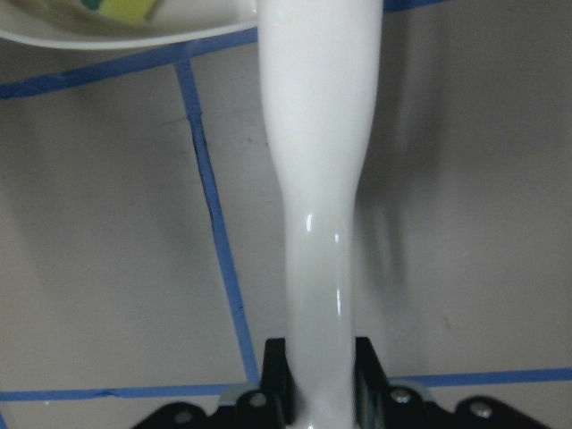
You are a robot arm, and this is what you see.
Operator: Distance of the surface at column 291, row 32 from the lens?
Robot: ~13.0 centimeters
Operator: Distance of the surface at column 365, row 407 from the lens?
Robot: ~13.1 centimeters
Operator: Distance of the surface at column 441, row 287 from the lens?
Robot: ~26.1 centimeters
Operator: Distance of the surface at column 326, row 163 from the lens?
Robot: ~13.4 centimeters
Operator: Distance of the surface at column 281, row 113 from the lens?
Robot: ~13.5 centimeters
